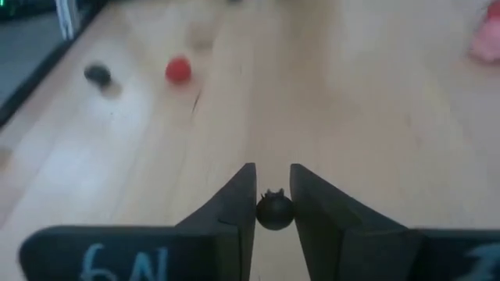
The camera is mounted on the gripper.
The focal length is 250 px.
<question>Determine the physical width of the red berry at 177,71. Report lengths in cm.</question>
<answer>2.5 centimetres</answer>
